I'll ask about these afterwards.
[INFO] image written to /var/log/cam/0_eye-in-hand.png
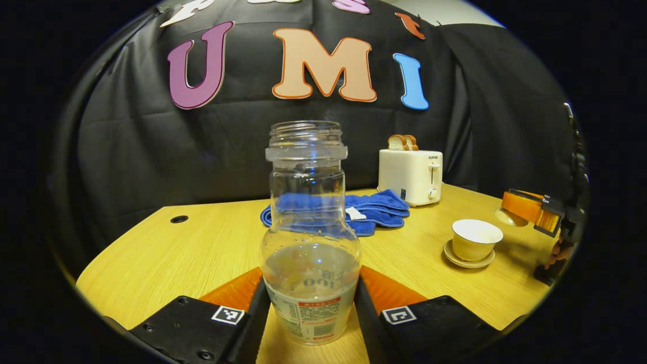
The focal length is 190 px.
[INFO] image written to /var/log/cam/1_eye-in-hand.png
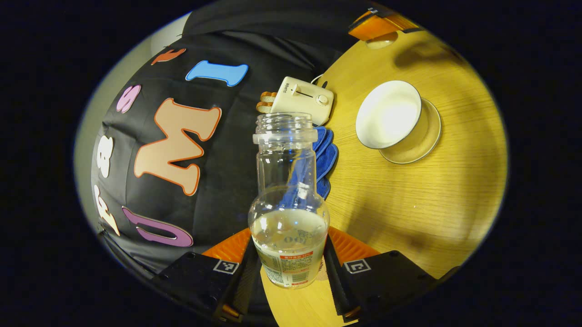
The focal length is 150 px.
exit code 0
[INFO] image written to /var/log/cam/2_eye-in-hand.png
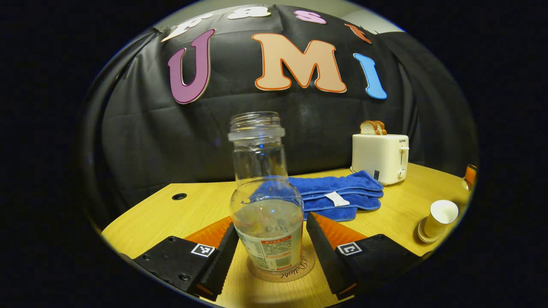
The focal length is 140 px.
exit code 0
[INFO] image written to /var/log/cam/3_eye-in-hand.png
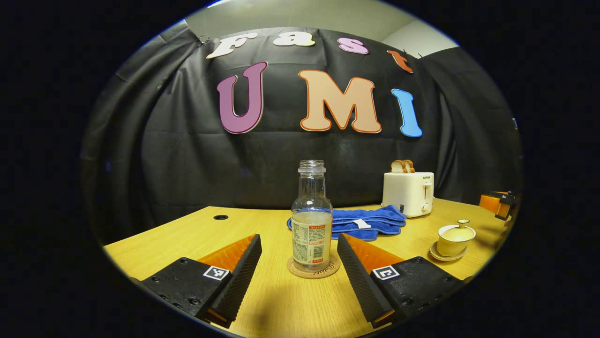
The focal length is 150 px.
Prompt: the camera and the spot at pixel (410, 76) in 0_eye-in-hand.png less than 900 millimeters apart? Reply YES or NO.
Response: YES

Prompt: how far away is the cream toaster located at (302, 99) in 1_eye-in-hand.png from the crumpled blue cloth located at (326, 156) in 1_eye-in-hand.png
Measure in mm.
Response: 180 millimeters

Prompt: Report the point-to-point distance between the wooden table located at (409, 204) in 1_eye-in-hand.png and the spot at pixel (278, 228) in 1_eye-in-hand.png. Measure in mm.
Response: 134 millimeters

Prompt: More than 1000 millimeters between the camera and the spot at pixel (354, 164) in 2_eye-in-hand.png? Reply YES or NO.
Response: NO

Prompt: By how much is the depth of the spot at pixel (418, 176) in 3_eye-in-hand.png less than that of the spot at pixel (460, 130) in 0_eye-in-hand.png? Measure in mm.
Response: 397 millimeters

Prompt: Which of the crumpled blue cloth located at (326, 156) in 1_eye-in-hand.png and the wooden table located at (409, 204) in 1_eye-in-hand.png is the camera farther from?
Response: The crumpled blue cloth

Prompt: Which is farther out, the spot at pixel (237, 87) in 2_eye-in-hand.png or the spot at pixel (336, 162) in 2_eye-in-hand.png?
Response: The spot at pixel (336, 162) in 2_eye-in-hand.png

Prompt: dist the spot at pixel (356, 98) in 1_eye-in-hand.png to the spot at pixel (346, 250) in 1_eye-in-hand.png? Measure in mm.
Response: 335 millimeters

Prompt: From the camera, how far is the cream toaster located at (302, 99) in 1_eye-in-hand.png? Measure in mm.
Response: 334 millimeters

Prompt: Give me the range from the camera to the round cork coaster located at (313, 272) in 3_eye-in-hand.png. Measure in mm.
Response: 180 millimeters

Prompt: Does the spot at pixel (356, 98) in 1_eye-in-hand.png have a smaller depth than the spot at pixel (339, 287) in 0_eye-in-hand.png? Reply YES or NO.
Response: NO

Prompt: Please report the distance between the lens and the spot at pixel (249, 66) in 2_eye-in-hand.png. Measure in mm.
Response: 368 millimeters

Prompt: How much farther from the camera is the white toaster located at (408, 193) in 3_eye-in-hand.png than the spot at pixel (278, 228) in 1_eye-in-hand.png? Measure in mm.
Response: 291 millimeters

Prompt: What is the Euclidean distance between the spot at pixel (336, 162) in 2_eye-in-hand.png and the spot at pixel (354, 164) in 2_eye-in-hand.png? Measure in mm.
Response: 76 millimeters

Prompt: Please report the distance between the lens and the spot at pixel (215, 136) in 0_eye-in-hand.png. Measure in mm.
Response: 468 millimeters

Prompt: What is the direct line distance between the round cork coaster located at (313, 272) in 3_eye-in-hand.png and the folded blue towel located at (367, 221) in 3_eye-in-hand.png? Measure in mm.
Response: 224 millimeters

